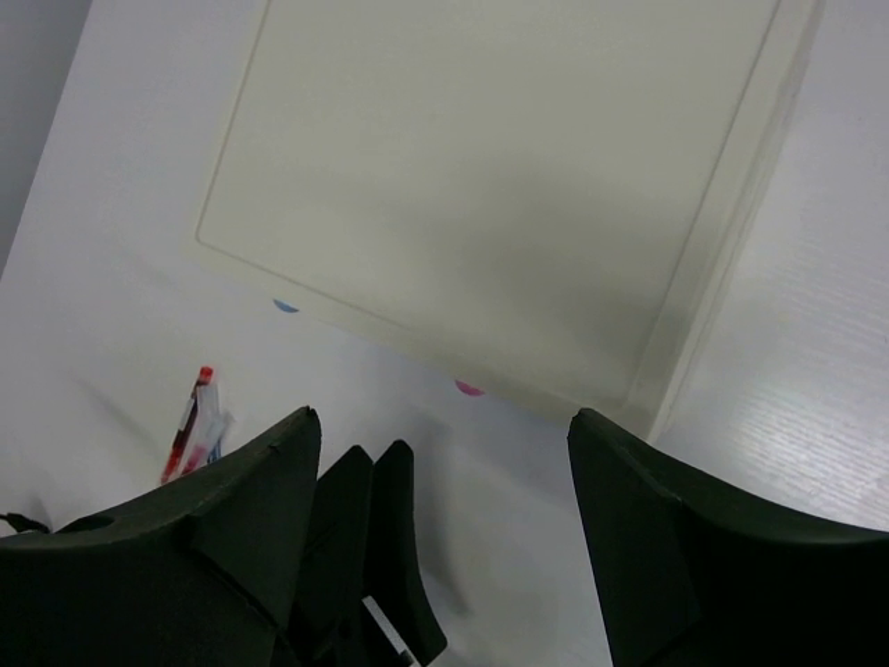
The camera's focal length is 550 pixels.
> For the next grasp on the red pen at [204, 375], shift left or shift right?
a) left
b) right
a)
> What is the depth gap between the gripper fingertips and the red pen at [204, 375], along the approach direction only?
a) 14 inches
b) 5 inches
c) 8 inches
c)
